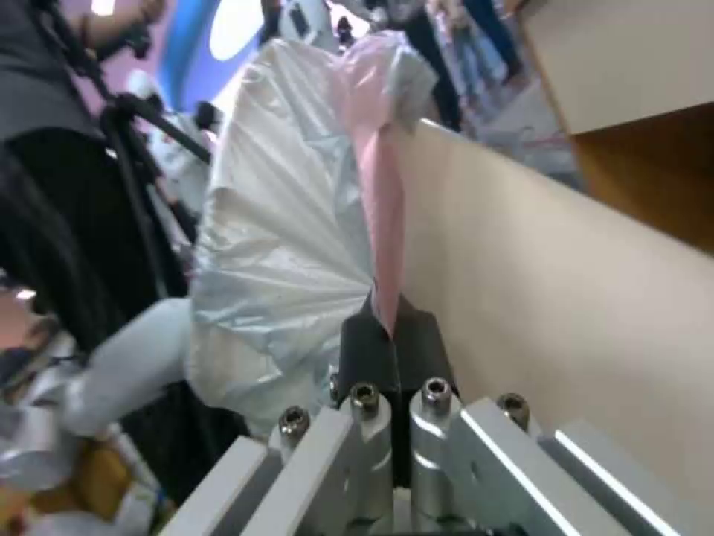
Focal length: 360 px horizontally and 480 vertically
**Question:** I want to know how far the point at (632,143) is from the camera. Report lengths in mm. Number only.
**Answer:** 515

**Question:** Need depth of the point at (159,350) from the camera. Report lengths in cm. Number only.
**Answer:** 51.2

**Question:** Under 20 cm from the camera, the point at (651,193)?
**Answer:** no

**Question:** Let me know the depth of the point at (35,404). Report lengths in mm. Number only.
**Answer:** 529

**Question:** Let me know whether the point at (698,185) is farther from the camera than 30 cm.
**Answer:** yes

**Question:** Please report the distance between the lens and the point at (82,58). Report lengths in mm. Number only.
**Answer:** 820

